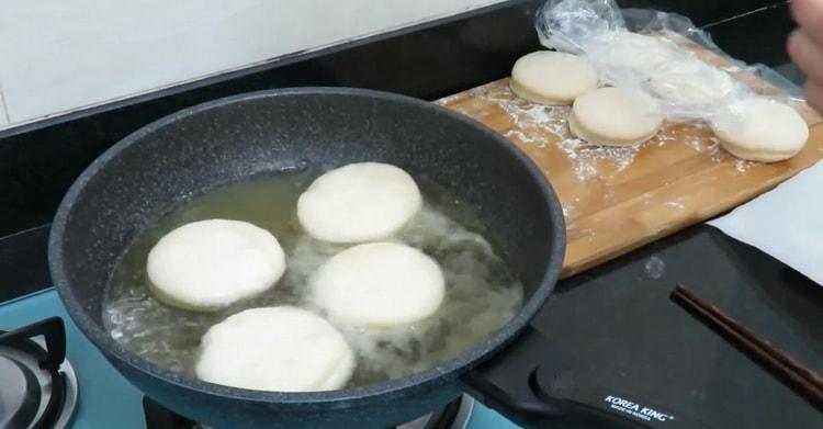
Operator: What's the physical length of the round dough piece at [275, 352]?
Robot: About 9.0 centimeters
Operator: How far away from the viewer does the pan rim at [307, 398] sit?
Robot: About 68.4 centimeters
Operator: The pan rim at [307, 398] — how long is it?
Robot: About 27.2 centimeters
